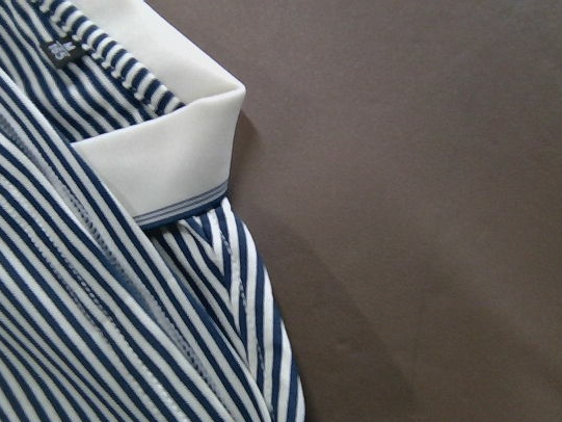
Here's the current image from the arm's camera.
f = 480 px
Would pulling the small dark size tag at <62, 51> to the right bring it closer to the centre of the photo? -> Yes
If a hook dragged the small dark size tag at <62, 51> horizontally until it reached the nearer side edge of the picture, would it move left or right? -> Left
